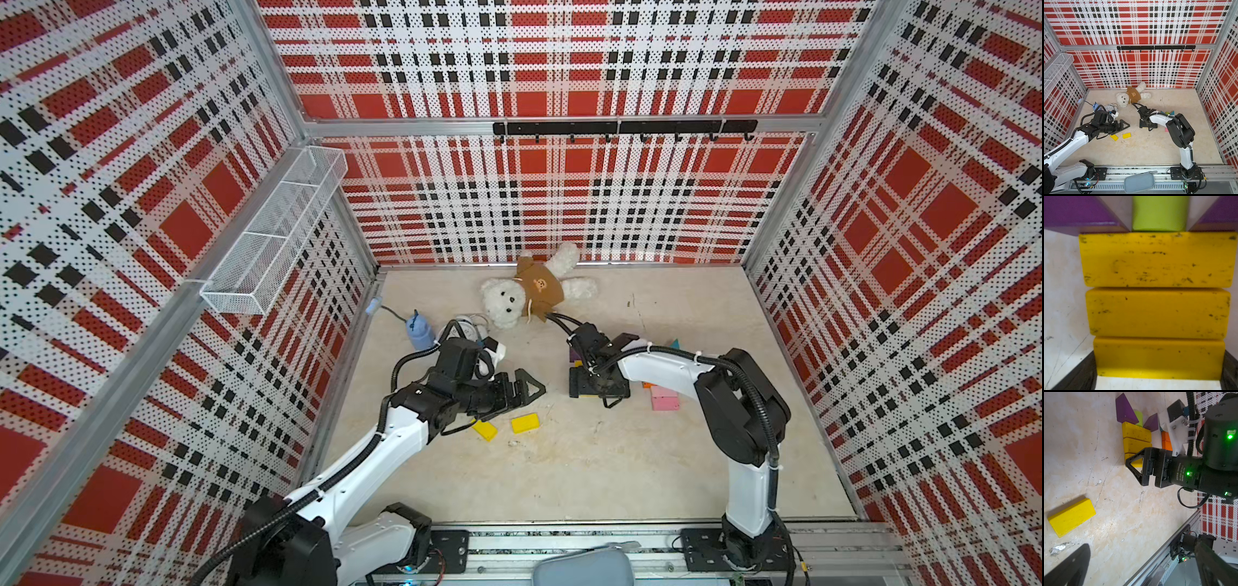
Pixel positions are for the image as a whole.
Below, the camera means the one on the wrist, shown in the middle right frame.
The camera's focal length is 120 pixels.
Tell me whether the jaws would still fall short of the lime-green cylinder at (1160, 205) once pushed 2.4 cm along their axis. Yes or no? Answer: no
